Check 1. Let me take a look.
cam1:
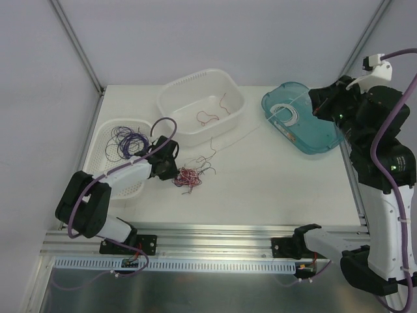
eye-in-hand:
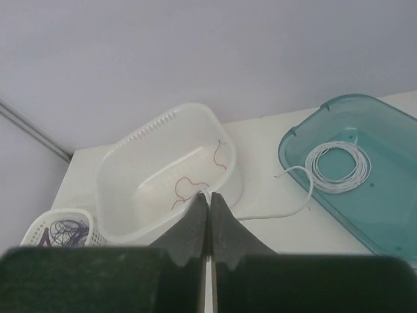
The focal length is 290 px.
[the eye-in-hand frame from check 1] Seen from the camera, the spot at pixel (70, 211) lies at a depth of 31 in.
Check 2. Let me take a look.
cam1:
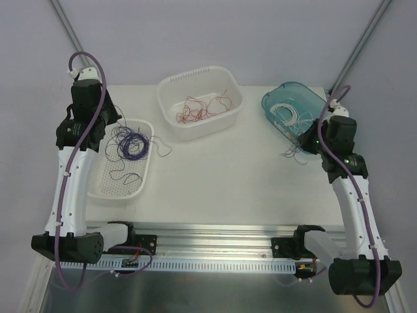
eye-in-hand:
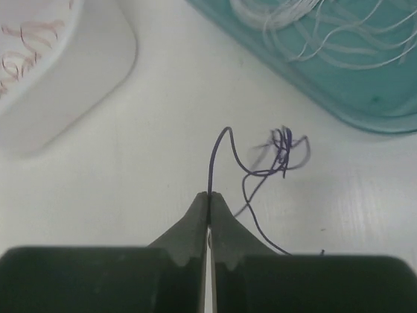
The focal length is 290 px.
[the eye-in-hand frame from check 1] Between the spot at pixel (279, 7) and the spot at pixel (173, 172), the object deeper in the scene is the spot at pixel (173, 172).
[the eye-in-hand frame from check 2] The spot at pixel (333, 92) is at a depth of 14 in.
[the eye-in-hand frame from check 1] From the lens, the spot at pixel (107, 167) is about 30 in away.
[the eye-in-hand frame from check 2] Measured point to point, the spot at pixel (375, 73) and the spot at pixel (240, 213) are 9 in apart.
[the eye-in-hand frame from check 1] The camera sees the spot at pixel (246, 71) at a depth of 28 in.
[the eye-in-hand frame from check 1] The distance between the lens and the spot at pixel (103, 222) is 25 in.
